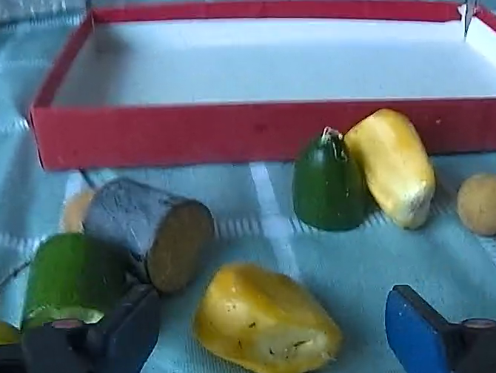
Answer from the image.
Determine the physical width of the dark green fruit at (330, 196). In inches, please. 1.1 inches
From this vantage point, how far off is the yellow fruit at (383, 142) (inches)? 9.1 inches
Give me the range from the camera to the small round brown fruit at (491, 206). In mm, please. 220 millimetres
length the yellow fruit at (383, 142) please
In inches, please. 2.0 inches
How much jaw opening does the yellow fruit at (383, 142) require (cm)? 2.8 centimetres
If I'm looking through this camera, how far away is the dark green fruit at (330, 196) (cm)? 22.1 centimetres
